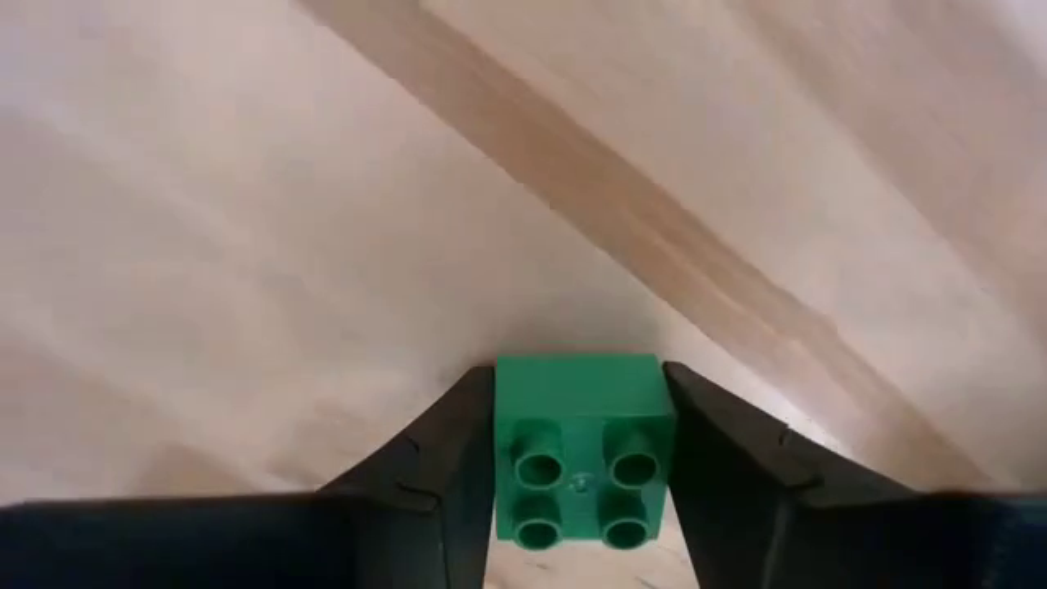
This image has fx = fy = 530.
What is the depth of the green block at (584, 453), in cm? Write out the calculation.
Physical size ≈ 3.4 cm
Endpoints: (584, 355), (584, 539)
Size in the image = 539 - 355 = 184 px
Distance = focal length · physical size / size in the image = 530 · 3.4 / 184 = 9.8 cm
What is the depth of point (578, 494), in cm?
9.5
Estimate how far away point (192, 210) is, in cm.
9.9
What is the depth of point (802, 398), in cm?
12.1
